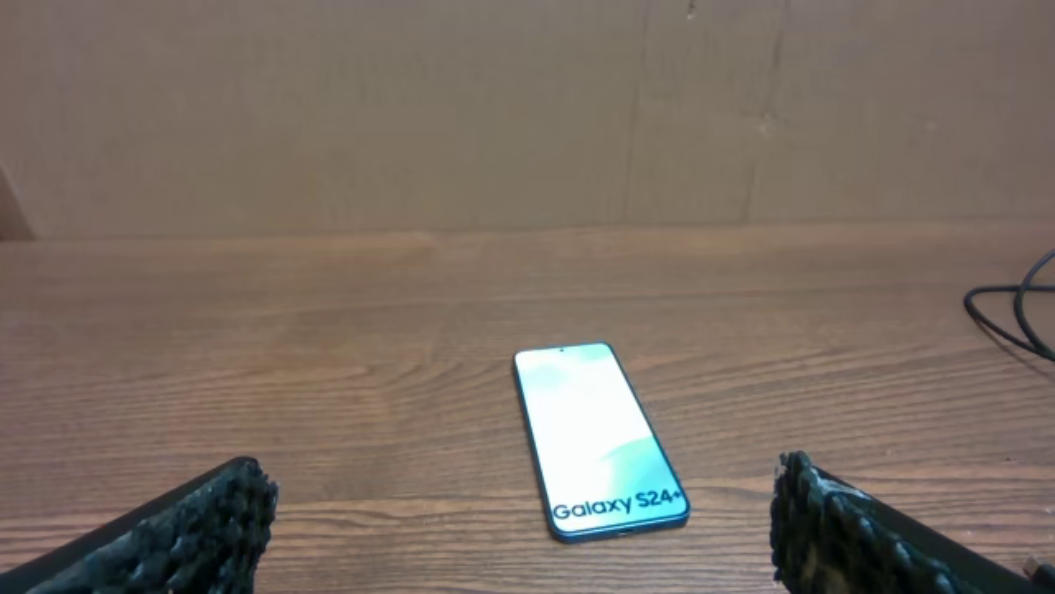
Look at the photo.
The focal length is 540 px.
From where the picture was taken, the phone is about 11 inches away.
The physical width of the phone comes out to 3 inches.
